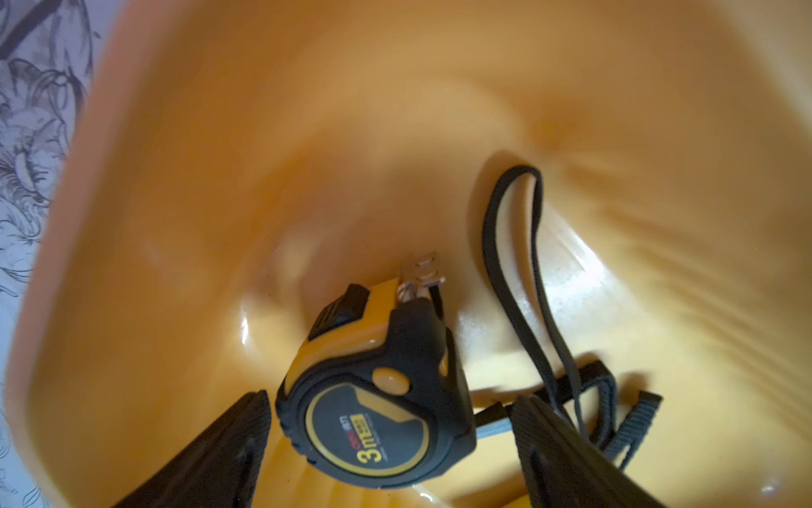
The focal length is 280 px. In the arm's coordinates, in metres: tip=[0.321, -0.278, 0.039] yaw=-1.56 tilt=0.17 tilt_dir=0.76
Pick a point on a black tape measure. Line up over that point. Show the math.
Black tape measure: pixel (376, 411)
Where the gripper would land: (395, 410)
Error right in the image ≈ -0.004 m
Error up in the image ≈ 0.013 m
Image right, in the arm's axes = (cos(yaw), sin(yaw)) = (cos(-1.56), sin(-1.56)) = (0.011, -1.000)
Image up, in the arm's axes = (-sin(yaw), cos(yaw)) = (1.000, 0.011)
Move = error right × image right + error up × image up = -0.004 × (0.011, -1.000) + 0.013 × (1.000, 0.011) = (0.013, 0.004) m
Target = tip + move = (0.321, -0.278) + (0.013, 0.004) = (0.334, -0.274) m
Length of the move = √(0.013² + 0.004²) = 0.014 m
Lined up to begin with (within 0.02 m)? 0.014 < 0.02, so yes
